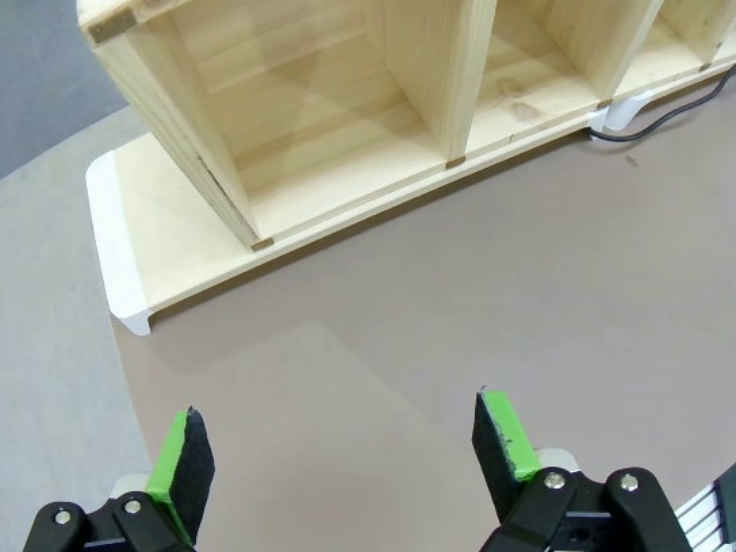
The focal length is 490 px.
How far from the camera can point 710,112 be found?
51.6 centimetres

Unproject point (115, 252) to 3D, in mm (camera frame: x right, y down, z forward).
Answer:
(-254, -23, 449)

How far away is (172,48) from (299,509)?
1.337 ft

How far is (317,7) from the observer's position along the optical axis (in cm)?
42.1

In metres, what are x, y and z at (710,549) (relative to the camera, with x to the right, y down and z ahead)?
(0.476, 0.382, 0.483)

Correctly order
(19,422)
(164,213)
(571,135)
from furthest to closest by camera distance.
(19,422) → (571,135) → (164,213)

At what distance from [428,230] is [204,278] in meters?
0.22

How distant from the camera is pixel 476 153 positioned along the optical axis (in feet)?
1.46

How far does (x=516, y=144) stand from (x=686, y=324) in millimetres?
263

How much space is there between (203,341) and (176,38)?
0.947 ft

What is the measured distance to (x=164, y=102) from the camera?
0.24 metres

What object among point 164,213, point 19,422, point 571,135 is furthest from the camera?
point 19,422

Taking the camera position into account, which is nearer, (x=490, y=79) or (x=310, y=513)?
(x=310, y=513)

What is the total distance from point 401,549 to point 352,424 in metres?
0.13

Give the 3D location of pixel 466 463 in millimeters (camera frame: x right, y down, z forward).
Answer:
(90, 172, 423)

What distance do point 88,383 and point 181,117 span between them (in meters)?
1.25

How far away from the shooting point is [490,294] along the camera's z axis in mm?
466

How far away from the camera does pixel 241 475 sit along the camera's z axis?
0.43 metres

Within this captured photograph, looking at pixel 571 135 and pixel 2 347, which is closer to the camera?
pixel 571 135

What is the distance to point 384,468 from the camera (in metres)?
0.43

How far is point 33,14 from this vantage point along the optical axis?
100.7cm

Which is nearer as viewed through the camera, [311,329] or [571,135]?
[311,329]

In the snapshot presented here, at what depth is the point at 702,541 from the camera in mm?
491
